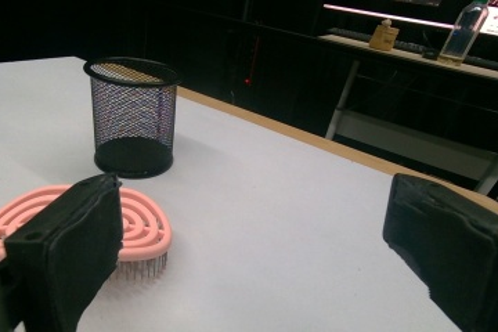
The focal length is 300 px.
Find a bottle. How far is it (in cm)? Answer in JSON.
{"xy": [459, 28], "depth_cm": 102.8}
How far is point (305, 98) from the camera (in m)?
1.697
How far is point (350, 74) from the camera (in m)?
1.521
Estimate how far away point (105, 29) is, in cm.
136.6
